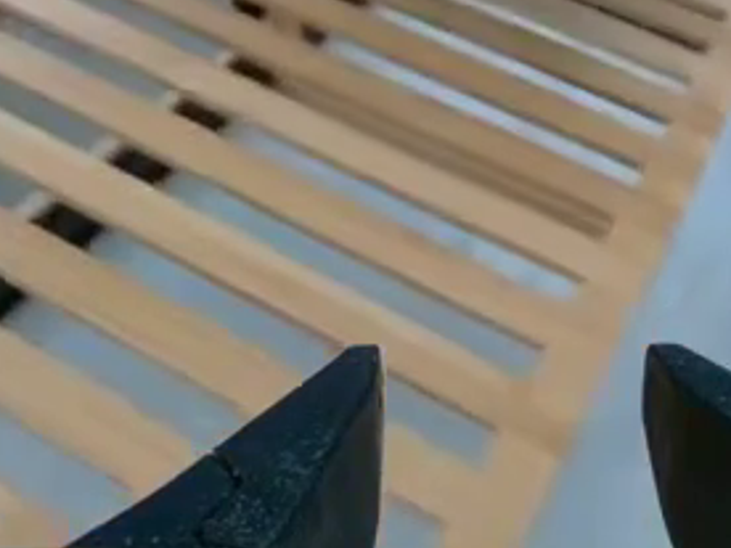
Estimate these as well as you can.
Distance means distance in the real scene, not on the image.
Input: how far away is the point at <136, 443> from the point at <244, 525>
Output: 13.4cm
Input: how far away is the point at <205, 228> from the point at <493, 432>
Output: 9.1cm
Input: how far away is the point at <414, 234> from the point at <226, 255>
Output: 5.0cm
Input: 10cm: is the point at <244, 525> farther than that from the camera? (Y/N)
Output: N
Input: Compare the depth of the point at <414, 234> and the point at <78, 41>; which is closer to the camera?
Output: the point at <414, 234>
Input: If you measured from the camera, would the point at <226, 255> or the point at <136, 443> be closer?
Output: the point at <136, 443>
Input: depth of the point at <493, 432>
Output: 20.0cm
